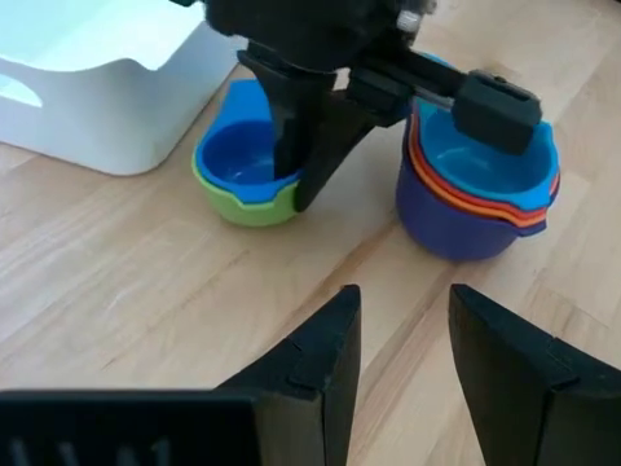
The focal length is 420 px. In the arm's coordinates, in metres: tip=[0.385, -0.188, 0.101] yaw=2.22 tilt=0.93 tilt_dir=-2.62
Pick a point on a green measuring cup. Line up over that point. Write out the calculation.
Green measuring cup: at (242, 205)
Where the gripper would land: (353, 399)
Error right in the image: about -0.062 m
Error up in the image: about 0.084 m
Image right, in the arm's axes = (cos(yaw), sin(yaw)) = (cos(2.22), sin(2.22)) = (-0.605, 0.797)
Image up, in the arm's axes = (-sin(yaw), cos(yaw)) = (-0.797, -0.605)
Move = error right * image right + error up * image up = -0.062 * (-0.605, 0.797) + 0.084 * (-0.797, -0.605) = (-0.029, -0.100) m
Target = tip + move = (0.385, -0.188) + (-0.029, -0.100) = (0.356, -0.288) m
Length of the move = sqrt((-0.029)^2 + (-0.100)^2) = 0.104 m
Lined up before moving (within 0.02 m)? 0.104 >= 0.02, so no
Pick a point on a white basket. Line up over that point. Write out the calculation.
White basket: at (69, 78)
Where the gripper would land: (353, 399)
Error right in the image: about -0.140 m
Error up in the image: about 0.116 m
Image right, in the arm's axes = (cos(yaw), sin(yaw)) = (cos(2.22), sin(2.22)) = (-0.605, 0.797)
Image up, in the arm's axes = (-sin(yaw), cos(yaw)) = (-0.797, -0.605)
Move = error right * image right + error up * image up = -0.140 * (-0.605, 0.797) + 0.116 * (-0.797, -0.605) = (-0.008, -0.182) m
Target = tip + move = (0.385, -0.188) + (-0.008, -0.182) = (0.377, -0.370) m
Length of the move = sqrt((-0.008)^2 + (-0.182)^2) = 0.182 m
Lined up before moving (within 0.02 m)? 0.182 >= 0.02, so no
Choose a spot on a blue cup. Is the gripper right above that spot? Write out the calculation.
Blue cup: at (238, 154)
Where the gripper would land: (353, 399)
Error right in the image: about -0.074 m
Error up in the image: about 0.134 m
Image right, in the arm's axes = (cos(yaw), sin(yaw)) = (cos(2.22), sin(2.22)) = (-0.605, 0.797)
Image up, in the arm's axes = (-sin(yaw), cos(yaw)) = (-0.797, -0.605)
Move = error right * image right + error up * image up = -0.074 * (-0.605, 0.797) + 0.134 * (-0.797, -0.605) = (-0.062, -0.140) m
Target = tip + move = (0.385, -0.188) + (-0.062, -0.140) = (0.323, -0.328) m
Length of the move = sqrt((-0.062)^2 + (-0.140)^2) = 0.153 m
Lined up (within 0.02 m)? 0.153 >= 0.02, so no
